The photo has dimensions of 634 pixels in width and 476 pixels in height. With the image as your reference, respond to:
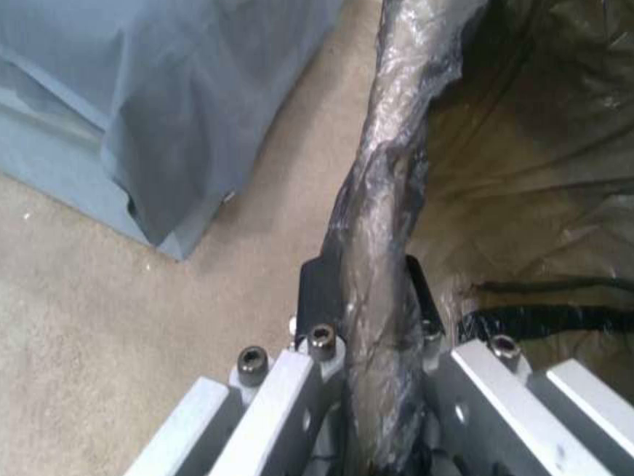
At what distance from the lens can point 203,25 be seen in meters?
0.327

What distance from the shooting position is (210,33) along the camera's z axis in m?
0.334

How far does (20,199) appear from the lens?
54.2 centimetres

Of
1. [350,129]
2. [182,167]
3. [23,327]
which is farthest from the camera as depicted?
[350,129]

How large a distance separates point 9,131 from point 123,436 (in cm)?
30.5

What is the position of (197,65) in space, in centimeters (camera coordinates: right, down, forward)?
(-10.8, -11.6, 32.3)

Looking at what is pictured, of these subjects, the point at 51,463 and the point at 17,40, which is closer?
the point at 17,40

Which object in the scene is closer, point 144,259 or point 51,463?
point 51,463

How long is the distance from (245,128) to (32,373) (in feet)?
1.092

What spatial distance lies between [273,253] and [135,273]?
194 millimetres

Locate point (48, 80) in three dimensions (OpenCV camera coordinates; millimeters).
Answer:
(-208, -92, 276)

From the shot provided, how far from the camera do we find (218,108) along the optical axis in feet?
1.184

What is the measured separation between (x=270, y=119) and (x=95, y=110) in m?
0.247

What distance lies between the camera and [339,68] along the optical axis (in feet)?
2.525

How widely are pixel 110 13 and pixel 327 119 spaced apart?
1.473ft

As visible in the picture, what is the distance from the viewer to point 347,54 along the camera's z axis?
796 millimetres

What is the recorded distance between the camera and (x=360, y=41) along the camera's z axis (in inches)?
32.52

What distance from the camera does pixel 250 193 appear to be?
589mm

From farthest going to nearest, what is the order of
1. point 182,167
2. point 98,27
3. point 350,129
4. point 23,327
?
point 350,129
point 23,327
point 182,167
point 98,27

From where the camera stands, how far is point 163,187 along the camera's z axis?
328mm

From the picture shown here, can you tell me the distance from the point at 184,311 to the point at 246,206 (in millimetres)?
160

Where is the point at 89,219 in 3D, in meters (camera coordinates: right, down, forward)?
(-0.342, -0.021, 0.536)

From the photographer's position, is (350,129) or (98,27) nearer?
(98,27)
